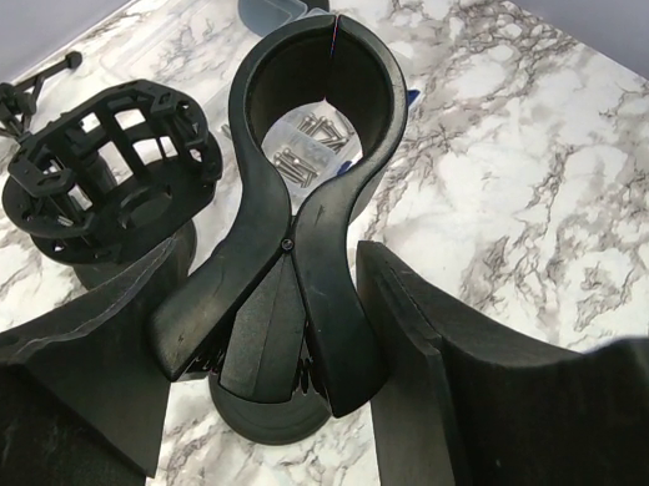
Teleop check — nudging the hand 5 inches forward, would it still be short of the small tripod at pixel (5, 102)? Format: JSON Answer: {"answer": true}
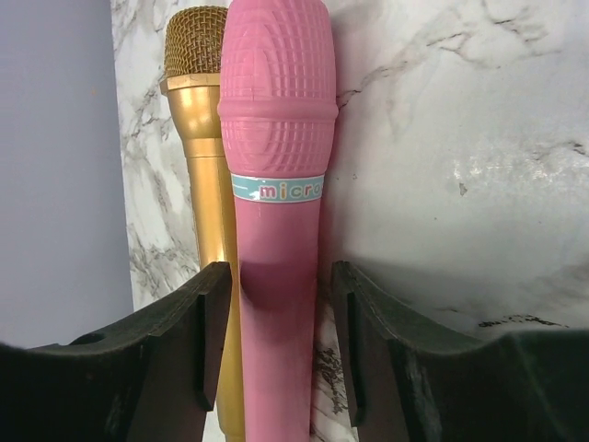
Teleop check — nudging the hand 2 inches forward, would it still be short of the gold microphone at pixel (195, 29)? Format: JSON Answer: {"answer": true}
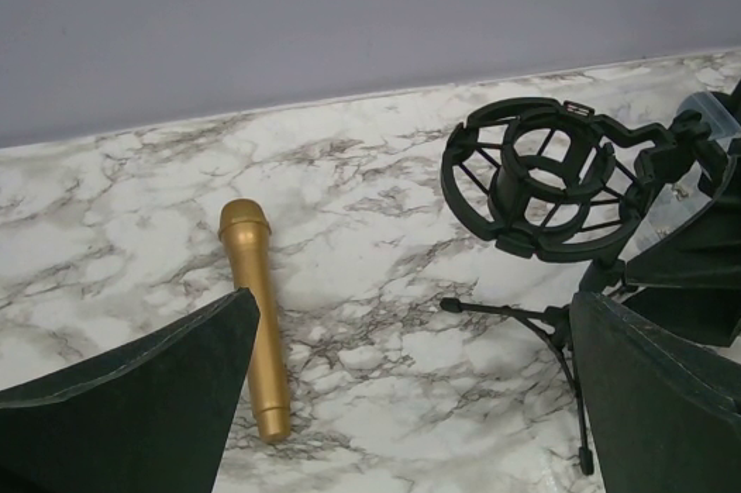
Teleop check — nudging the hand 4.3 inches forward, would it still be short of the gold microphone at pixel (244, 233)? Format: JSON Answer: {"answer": true}
